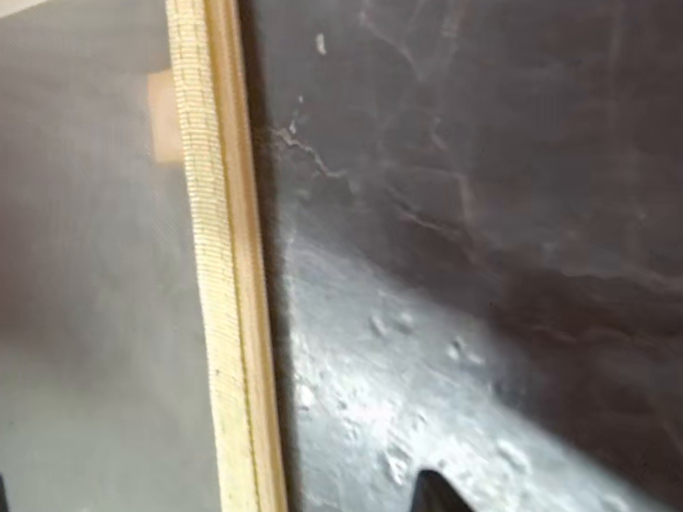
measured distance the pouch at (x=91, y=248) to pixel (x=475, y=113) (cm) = 10.4
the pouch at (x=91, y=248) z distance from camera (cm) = 16.0
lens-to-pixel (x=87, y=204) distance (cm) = 15.7
